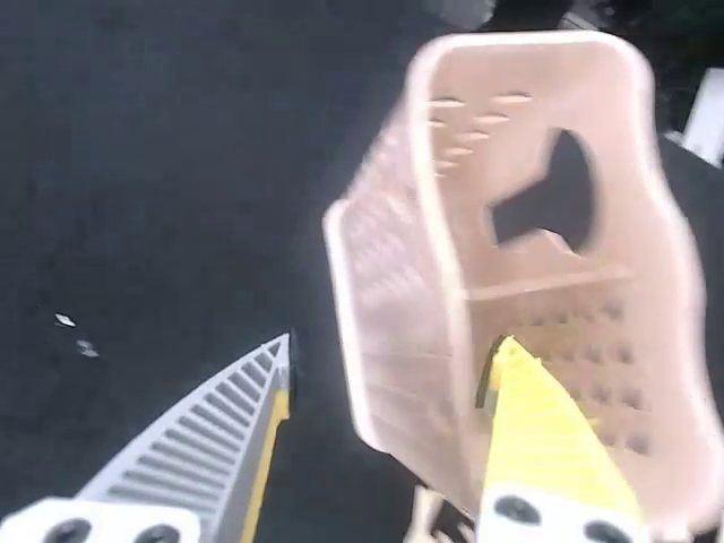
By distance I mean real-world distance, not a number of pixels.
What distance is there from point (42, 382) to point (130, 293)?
0.061m

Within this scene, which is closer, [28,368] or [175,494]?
[175,494]

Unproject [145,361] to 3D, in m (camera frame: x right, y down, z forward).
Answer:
(-0.107, 0.051, 0.270)

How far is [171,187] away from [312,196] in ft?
0.255

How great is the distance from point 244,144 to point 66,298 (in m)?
0.125

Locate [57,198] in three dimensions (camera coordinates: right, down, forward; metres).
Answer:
(-0.155, -0.035, 0.274)

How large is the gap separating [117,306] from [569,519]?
25.1 centimetres

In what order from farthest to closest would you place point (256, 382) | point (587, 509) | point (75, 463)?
point (75, 463)
point (256, 382)
point (587, 509)

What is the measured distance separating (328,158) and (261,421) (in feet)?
0.714

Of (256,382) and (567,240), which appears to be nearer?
(256,382)

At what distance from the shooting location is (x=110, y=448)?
0.861 ft

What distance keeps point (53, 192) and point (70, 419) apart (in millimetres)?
118

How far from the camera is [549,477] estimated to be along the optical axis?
0.083 m

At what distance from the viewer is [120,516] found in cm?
7.1

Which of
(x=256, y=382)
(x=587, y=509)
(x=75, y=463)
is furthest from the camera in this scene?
(x=75, y=463)

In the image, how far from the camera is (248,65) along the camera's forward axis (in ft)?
0.984

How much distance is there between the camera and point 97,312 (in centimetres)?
26.9

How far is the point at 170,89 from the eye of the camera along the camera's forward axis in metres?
0.291

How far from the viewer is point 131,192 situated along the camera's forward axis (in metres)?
0.280

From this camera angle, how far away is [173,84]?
29.2 cm

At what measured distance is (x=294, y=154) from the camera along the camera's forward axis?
29.7 cm

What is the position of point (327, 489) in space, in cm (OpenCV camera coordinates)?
(-1.2, 12.0, 27.6)

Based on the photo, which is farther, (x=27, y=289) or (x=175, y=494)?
(x=27, y=289)
